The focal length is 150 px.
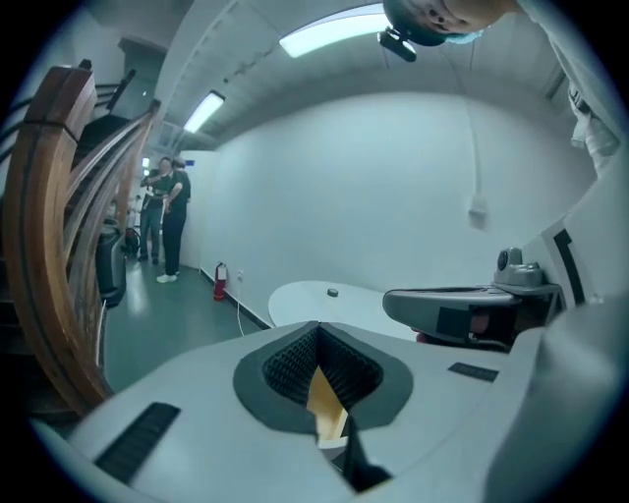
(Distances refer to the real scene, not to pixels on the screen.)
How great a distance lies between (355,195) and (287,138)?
947 millimetres

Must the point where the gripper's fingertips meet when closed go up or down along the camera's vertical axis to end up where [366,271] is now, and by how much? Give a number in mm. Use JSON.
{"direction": "down", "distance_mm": 79}

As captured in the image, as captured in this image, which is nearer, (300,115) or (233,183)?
(300,115)

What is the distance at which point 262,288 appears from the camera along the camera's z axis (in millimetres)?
1294

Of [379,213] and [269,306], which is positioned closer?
[269,306]

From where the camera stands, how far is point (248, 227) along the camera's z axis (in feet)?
4.65

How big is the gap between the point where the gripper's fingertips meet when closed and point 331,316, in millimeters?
395

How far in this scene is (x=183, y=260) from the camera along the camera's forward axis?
6.900 feet

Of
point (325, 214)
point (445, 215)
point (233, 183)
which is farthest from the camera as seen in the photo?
point (233, 183)

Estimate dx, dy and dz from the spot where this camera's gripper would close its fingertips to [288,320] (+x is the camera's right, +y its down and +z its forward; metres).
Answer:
(-0.088, 0.150, 0.285)

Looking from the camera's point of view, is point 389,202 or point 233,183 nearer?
point 389,202

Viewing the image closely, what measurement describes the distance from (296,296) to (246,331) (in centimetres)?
105.4

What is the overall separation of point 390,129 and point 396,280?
3.210 ft

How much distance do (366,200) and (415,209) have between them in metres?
0.29

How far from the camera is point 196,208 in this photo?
6.561 ft

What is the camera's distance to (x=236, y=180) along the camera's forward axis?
1583mm

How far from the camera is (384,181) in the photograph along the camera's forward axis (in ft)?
2.64

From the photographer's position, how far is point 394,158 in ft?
2.52

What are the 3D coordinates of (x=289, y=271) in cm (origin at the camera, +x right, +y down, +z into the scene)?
(-21.3, 17.3, 114.5)

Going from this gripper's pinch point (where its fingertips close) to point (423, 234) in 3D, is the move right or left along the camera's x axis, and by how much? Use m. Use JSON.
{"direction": "right", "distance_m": 0.571}

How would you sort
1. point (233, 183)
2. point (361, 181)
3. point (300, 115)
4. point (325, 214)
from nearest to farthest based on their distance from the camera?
point (361, 181), point (325, 214), point (300, 115), point (233, 183)

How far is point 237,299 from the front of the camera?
1.50 meters

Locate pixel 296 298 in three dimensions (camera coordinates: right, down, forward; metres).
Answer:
(-0.077, 0.185, 0.546)

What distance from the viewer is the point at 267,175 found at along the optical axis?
4.286ft

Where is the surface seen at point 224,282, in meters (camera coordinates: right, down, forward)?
(-1.065, 0.381, 1.537)

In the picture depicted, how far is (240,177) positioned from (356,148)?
1.36m

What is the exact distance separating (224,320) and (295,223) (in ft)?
3.93
